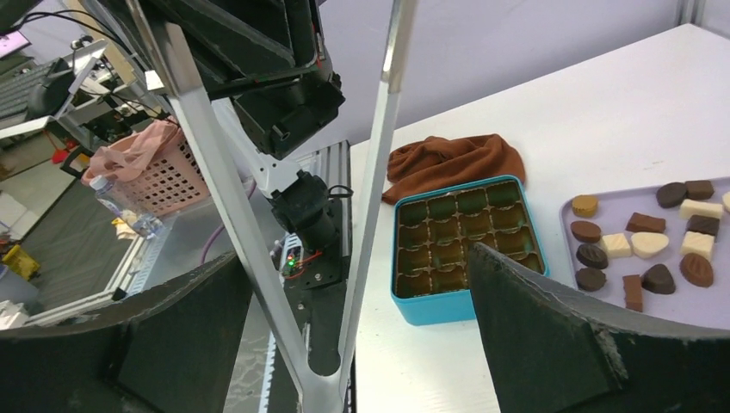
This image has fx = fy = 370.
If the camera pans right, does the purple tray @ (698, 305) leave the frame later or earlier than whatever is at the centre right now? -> later
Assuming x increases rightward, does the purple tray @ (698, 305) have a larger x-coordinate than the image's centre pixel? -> yes
